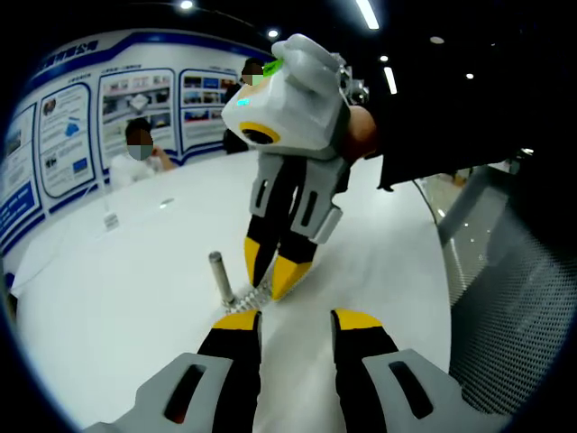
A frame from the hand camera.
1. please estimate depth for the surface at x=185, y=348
118 millimeters
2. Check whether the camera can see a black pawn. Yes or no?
no
